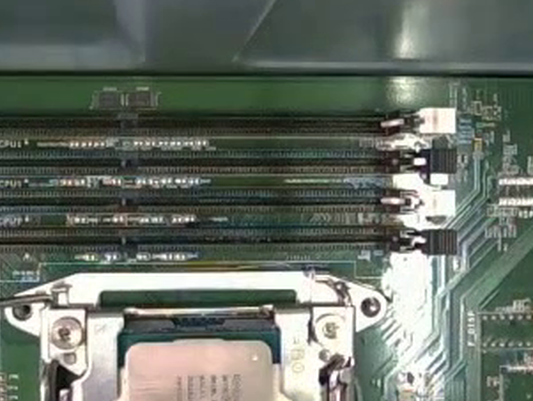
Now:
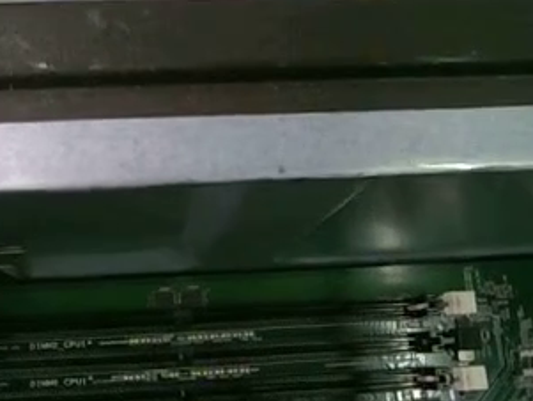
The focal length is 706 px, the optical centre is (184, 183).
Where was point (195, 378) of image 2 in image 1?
[140, 187]
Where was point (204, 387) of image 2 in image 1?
[149, 197]
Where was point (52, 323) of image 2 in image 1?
out of view
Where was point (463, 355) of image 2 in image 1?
[435, 179]
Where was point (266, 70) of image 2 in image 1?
moved
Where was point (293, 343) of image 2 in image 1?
[249, 155]
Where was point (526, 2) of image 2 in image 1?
out of view
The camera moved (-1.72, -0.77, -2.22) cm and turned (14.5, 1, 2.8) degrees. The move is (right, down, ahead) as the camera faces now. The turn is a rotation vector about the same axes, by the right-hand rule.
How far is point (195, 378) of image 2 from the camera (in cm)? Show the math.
Match in image 1: (140, 187)
Lens distortion: small
Without the rotation = (140, 187) rotated by (-14.5, -1, -2.8) degrees = (131, 372)
Disparity in x = 131 - 195 = -64 px
Pixels from centre = 131 - 184 = -53 px
Depth = (focal length * move right - pixels from centre * move ahead) / disparity = (706 * (-1.72) - (-53) * (-2.22)) / (-64) = (-1214.32 - 117.66) / (-64) = -1331.98 / (-64) = 20.8 cm
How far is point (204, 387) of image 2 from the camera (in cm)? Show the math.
Match in image 1: (149, 197)
Lens distortion: small
Without the rotation = (149, 197) rotated by (-14.5, -1, -2.8) degrees = (140, 383)
Disparity in x = 140 - 204 = -64 px
Pixels from centre = 140 - 184 = -44 px
Depth = (focal length * move right - pixels from centre * move ahead) / disparity = (706 * (-1.72) - (-44) * (-2.22)) / (-64) = (-1214.32 - 97.68) / (-64) = -1312 / (-64) = 20.5 cm
